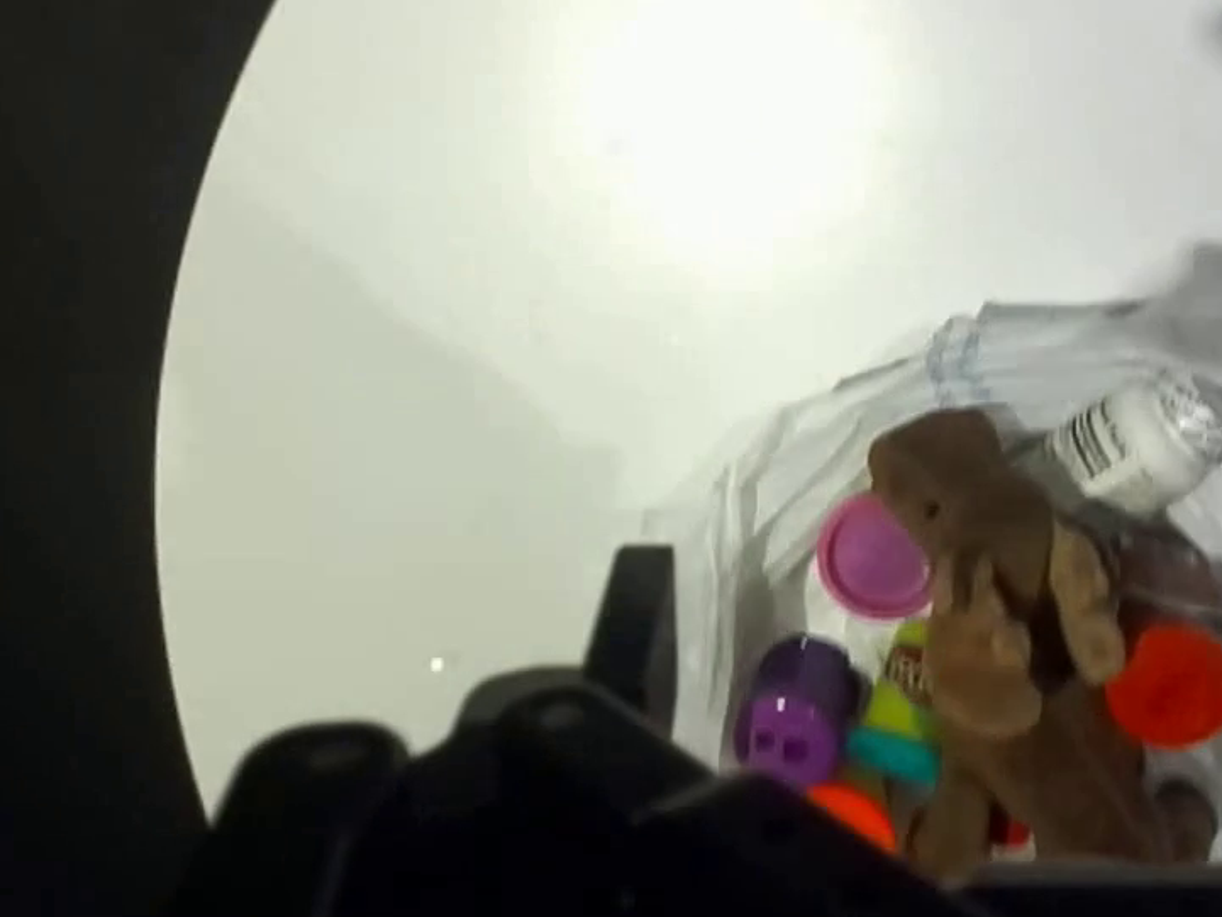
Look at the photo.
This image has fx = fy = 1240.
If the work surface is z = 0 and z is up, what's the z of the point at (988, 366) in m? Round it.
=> 0.07
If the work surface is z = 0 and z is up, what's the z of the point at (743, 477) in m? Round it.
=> 0.06
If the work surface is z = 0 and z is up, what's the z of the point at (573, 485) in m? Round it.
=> 0.00
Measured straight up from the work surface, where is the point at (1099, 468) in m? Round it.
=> 0.06
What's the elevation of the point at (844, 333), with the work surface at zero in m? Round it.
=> 0.00
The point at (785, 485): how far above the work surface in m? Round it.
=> 0.06
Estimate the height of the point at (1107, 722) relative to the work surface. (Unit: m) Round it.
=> 0.09
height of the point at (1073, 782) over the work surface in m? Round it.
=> 0.10
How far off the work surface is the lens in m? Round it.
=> 0.51
